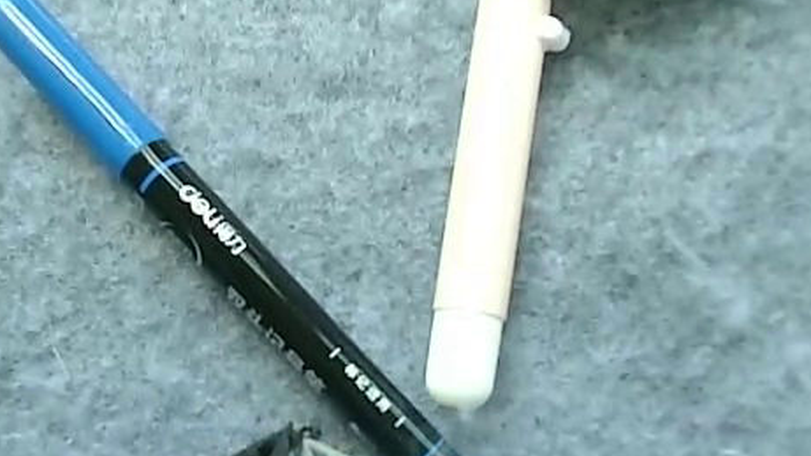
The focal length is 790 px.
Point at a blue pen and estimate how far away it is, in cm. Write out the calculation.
Location: (131, 145)
Edges: (253, 323), (296, 284)
Apparent span = √((296 - 253)² + (323 - 284)²) = 58 px
Physical span ≈ 1.0 cm
Distance = focal length · physical span / apparent span = 790 · 1.0 / 58 = 13.6 cm
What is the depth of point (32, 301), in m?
0.150
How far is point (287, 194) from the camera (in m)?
0.146
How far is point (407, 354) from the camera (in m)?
0.139
